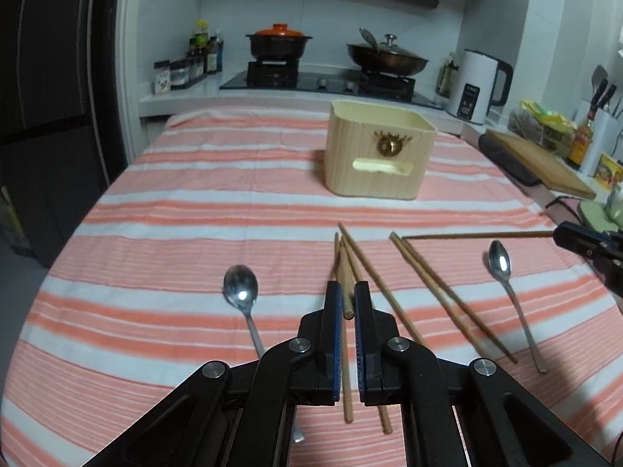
Going straight from the striped cloth seen at (130, 310) to the beige holder seen at (378, 148) covers 38.2cm.
To fit around the beige holder, the fingers should spread 16.2cm.
Between the striped cloth and the beige holder, the one that comes first in depth is the striped cloth.
